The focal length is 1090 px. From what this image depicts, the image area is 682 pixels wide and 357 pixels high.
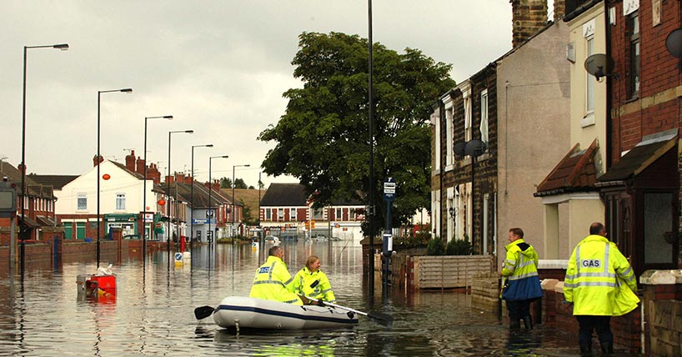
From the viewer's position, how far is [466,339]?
17359mm

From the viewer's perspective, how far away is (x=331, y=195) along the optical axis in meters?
54.2

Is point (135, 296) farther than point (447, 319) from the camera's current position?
Yes

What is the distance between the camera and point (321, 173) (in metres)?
53.9

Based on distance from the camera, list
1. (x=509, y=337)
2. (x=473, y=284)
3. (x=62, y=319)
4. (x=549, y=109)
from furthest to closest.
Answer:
1. (x=549, y=109)
2. (x=473, y=284)
3. (x=62, y=319)
4. (x=509, y=337)

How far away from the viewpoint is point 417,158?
52.6m

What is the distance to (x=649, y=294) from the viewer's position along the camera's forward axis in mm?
14031

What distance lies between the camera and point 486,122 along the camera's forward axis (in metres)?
34.1

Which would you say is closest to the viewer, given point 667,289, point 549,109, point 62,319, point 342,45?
point 667,289

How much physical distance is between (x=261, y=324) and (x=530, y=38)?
55.6 feet

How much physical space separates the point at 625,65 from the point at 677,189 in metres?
3.34

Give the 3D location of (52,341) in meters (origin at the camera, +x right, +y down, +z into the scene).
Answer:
(-4.38, 2.47, 16.55)

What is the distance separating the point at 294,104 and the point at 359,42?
191 inches

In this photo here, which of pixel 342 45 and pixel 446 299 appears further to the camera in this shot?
pixel 342 45

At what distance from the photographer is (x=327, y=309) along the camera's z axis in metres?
19.3

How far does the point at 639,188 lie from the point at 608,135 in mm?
3128

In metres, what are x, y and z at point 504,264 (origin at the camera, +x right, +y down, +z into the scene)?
(2.70, 1.42, 18.00)

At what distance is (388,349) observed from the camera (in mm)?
16078

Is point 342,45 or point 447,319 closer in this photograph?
point 447,319

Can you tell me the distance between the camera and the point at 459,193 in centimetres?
3766

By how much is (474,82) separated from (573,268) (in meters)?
21.3

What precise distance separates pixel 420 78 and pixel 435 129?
510 inches

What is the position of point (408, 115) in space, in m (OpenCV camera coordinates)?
(3.29, -3.08, 53.53)
